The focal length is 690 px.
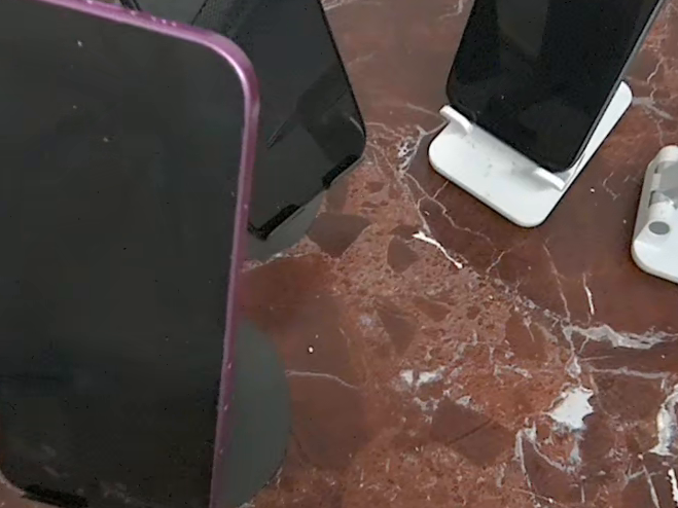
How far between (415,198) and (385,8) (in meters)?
0.126

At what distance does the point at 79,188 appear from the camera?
17.3cm

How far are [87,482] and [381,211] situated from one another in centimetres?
17.5

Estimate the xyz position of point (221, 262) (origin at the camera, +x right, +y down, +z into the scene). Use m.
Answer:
(-0.028, 0.003, 0.173)

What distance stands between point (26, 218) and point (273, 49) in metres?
0.124

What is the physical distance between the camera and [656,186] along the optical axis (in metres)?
0.314

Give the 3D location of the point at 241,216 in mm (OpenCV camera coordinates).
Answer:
(-23, -8, 168)

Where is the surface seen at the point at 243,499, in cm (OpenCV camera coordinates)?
(-3.6, 8.8, 26.0)

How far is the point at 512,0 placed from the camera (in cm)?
29.5

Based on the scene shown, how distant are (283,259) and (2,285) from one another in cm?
14.3

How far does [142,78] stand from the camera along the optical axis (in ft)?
0.519

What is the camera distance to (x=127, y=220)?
0.571 feet

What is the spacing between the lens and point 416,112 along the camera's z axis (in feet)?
1.201

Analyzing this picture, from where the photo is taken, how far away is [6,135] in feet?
0.561

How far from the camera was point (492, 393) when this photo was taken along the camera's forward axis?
285 mm

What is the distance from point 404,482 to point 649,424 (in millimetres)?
107

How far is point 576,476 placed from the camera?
267 mm

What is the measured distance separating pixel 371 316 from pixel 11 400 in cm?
14.7
